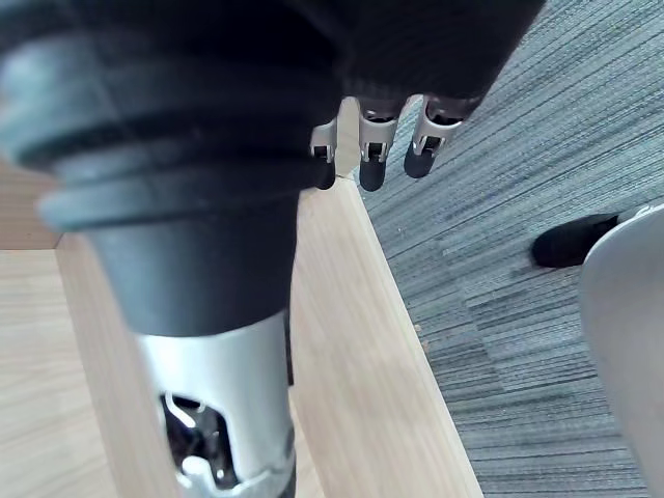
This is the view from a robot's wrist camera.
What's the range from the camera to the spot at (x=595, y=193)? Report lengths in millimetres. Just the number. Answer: 449
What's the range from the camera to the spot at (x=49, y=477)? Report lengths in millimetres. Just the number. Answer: 387
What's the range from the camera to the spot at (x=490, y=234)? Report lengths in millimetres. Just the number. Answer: 535
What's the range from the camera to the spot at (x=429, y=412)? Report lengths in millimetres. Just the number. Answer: 559
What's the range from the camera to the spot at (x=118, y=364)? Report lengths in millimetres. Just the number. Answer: 409
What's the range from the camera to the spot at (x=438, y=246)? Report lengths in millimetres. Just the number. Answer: 587
